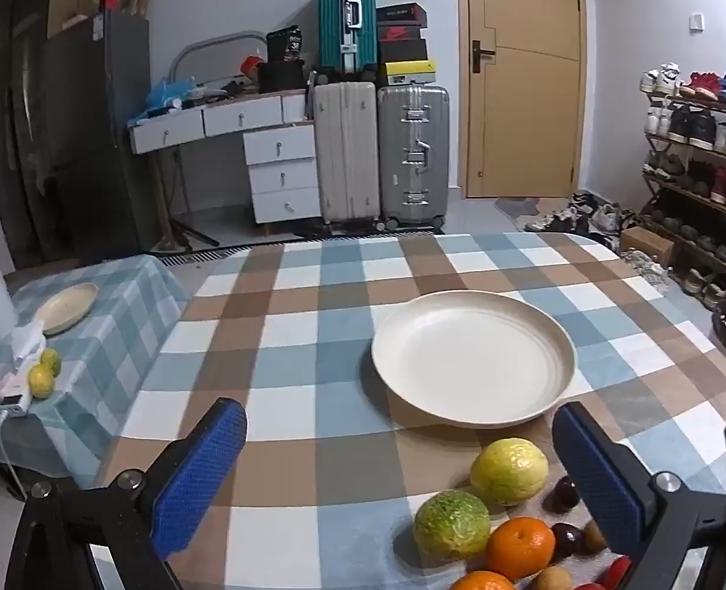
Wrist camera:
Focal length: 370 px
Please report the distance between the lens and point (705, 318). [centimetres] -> 100.7
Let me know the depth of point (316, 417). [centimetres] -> 30.8
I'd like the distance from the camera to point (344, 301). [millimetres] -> 471
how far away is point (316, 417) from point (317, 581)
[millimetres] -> 148
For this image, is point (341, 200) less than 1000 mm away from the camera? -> No
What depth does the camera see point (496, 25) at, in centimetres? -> 172.9
